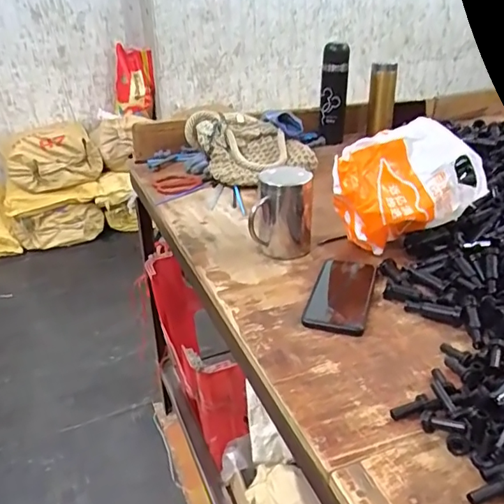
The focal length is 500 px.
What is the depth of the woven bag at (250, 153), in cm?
106.5
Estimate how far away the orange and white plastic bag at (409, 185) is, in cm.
72.9
